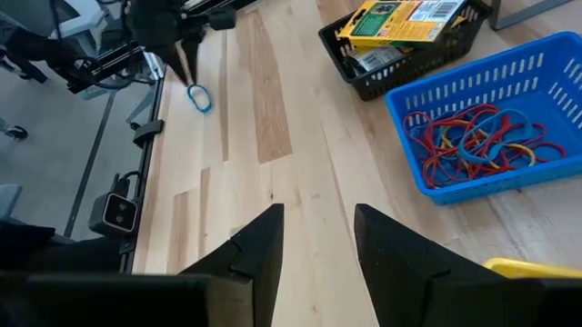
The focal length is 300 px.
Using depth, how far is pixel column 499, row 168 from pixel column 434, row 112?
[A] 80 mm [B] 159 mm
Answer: [A] 80 mm
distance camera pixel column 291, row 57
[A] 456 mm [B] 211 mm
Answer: [A] 456 mm
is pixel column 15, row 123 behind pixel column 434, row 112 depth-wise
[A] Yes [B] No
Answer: [A] Yes
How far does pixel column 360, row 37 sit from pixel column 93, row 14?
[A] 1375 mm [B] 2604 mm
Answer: [A] 1375 mm
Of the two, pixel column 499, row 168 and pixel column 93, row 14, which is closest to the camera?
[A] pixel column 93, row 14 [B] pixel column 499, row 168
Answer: [B] pixel column 499, row 168
